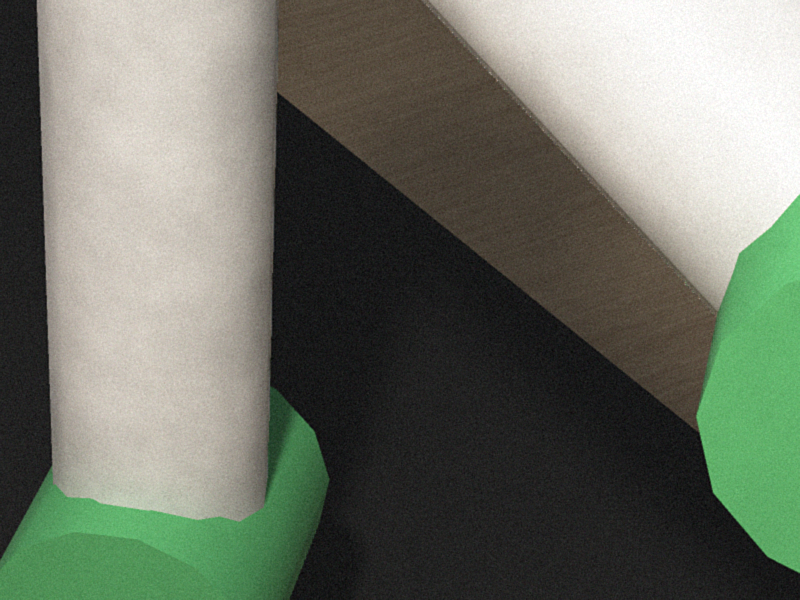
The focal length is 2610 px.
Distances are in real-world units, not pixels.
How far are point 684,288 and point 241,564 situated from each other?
1594 millimetres

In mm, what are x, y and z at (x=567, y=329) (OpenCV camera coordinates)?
(86, 15, 1338)

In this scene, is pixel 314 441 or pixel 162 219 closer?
pixel 162 219

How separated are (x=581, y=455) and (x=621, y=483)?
2.8 cm

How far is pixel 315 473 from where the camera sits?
3.348 feet

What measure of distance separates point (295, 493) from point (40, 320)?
1.273ft

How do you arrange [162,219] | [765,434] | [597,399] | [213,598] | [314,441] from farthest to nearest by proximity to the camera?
1. [597,399]
2. [314,441]
3. [213,598]
4. [162,219]
5. [765,434]

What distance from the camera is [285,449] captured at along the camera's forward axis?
1.00 m

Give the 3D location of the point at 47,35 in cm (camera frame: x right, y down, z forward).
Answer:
(-11.5, -8.7, 85.6)

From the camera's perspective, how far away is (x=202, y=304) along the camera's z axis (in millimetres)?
892

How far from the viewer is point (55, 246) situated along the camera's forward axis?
2.951 ft

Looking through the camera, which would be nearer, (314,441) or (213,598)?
(213,598)

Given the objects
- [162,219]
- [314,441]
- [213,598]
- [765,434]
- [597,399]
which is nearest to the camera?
[765,434]

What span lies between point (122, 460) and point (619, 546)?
13.07 inches

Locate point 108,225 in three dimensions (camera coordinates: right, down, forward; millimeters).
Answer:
(-97, -25, 874)

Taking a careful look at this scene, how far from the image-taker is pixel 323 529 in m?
1.20

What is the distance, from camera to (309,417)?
4.185 ft

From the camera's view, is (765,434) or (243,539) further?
(243,539)

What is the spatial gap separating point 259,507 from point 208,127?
0.18 metres

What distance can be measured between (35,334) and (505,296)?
0.24 metres

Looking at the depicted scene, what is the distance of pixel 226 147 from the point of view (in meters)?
0.86

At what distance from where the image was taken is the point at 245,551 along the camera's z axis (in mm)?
951

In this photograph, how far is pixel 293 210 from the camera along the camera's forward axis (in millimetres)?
1441
